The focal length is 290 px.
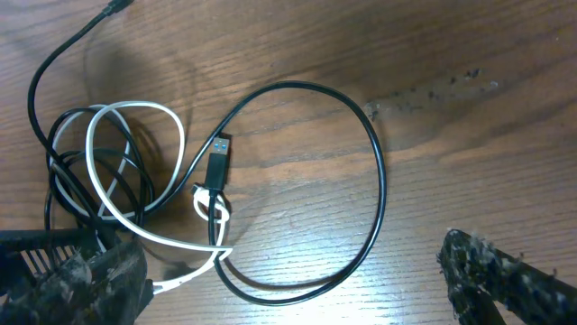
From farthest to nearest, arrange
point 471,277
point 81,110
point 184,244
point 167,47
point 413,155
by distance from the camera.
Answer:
point 81,110 → point 167,47 → point 184,244 → point 413,155 → point 471,277

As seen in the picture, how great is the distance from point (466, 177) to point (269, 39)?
16.8cm

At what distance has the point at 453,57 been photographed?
0.614ft

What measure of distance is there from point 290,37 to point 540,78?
161 millimetres

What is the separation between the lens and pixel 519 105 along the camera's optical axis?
178 mm

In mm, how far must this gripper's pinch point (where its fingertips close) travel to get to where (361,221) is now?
122

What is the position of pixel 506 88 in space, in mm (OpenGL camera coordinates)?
(137, 45, -179)

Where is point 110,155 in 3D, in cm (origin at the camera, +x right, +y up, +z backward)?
(-15.6, 0.5, -25.8)

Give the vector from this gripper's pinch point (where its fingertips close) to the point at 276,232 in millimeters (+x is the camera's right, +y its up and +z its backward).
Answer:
(-7, -19, -126)

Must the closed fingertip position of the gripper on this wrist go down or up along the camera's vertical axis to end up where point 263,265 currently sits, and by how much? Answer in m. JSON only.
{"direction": "down", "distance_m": 0.045}

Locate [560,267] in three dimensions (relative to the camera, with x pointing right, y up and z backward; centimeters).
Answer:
(16.4, -6.3, -17.3)

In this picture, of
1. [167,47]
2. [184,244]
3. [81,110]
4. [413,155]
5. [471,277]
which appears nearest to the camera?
[471,277]

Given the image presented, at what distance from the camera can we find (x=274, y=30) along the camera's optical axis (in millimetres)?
219

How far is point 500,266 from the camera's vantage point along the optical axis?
68mm

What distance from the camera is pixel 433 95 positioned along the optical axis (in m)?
0.191

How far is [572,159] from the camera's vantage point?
17.1 centimetres

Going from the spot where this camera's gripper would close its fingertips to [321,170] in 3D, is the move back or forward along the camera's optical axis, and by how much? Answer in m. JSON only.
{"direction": "forward", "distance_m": 0.116}

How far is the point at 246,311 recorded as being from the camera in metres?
0.228

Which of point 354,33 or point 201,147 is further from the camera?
point 201,147

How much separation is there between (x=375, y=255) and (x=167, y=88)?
21.0 centimetres

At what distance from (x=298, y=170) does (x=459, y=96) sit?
0.382 feet

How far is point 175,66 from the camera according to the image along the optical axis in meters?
0.243

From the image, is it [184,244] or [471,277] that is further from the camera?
[184,244]

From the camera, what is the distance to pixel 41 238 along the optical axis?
0.212 m

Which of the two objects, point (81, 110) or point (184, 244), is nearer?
point (184, 244)
